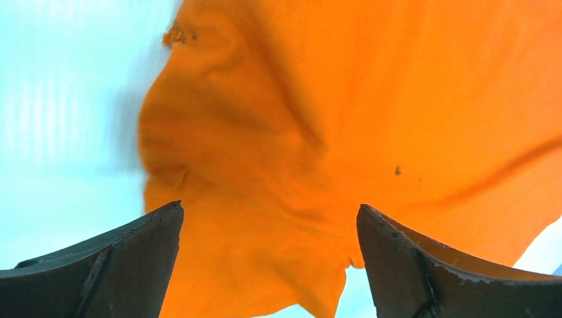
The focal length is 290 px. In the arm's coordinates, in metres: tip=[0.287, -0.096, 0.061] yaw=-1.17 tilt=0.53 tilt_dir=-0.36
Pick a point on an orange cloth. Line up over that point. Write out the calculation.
Orange cloth: pixel (331, 105)
Spot straight below the gripper: (247, 170)
Error right in the picture ≈ 0.056 m
Error up in the picture ≈ 0.038 m
Picture right, in the arm's axes = (cos(yaw), sin(yaw)) = (cos(-1.17), sin(-1.17)) = (0.390, -0.921)
Picture up, in the arm's axes = (-sin(yaw), cos(yaw)) = (0.921, 0.390)
Move = error right * picture right + error up * picture up = 0.056 * (0.390, -0.921) + 0.038 * (0.921, 0.390) = (0.057, -0.037) m
Target = tip + move = (0.287, -0.096) + (0.057, -0.037) = (0.344, -0.133) m
Distance to move = sqrt(0.057^2 + (-0.037)^2) = 0.068 m
Already lined up (within 0.02 m)? 0.068 >= 0.02, so no
